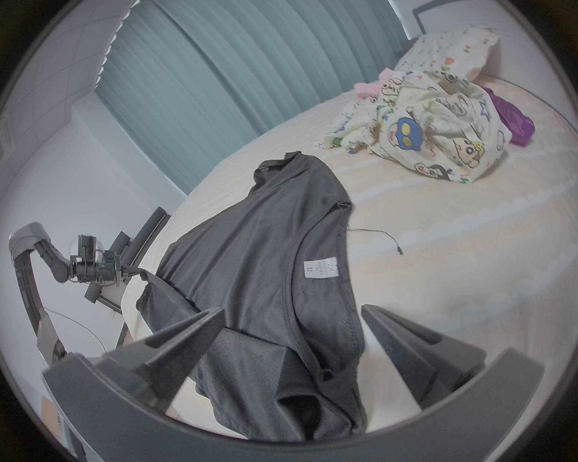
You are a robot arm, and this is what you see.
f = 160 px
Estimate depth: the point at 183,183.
Estimated at 2133 mm.
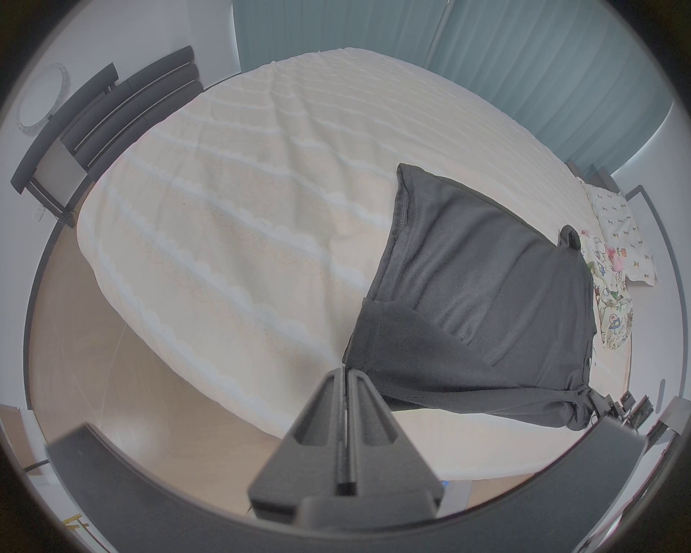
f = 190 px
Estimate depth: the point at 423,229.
Estimated at 203 mm.
